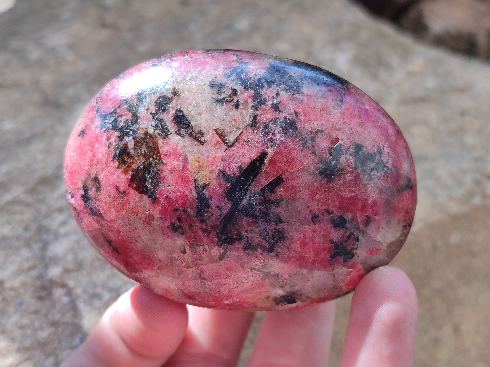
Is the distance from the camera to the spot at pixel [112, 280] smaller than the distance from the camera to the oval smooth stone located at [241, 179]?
Nope.
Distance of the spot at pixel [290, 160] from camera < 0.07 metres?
Nope.
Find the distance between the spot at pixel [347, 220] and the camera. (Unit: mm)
139 millimetres.
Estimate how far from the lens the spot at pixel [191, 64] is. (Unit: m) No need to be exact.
0.15 metres.
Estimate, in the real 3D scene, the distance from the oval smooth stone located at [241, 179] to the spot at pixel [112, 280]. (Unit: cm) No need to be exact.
8 centimetres.
